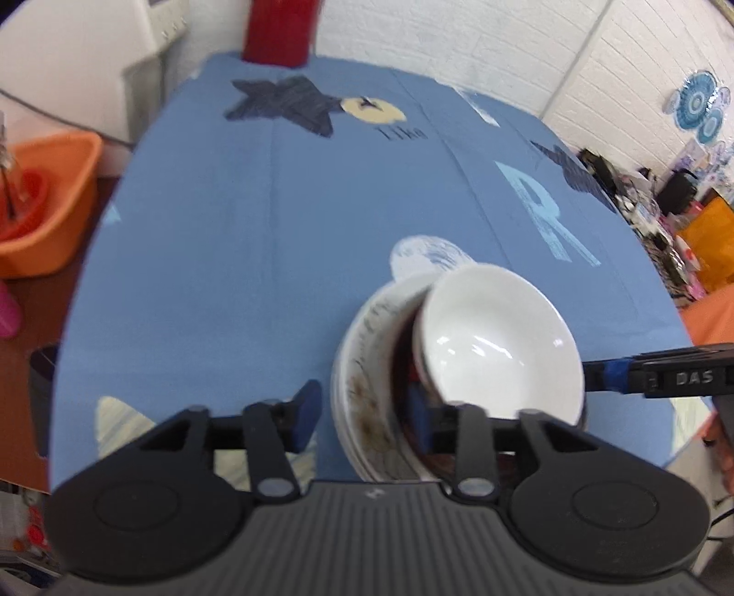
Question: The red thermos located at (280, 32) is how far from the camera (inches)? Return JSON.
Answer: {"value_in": 18.1}

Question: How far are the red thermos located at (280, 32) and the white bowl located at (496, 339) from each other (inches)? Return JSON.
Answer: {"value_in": 25.0}

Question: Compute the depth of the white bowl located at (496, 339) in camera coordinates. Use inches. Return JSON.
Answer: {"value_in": 7.4}

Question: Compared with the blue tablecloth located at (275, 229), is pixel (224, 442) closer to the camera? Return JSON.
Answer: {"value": true}

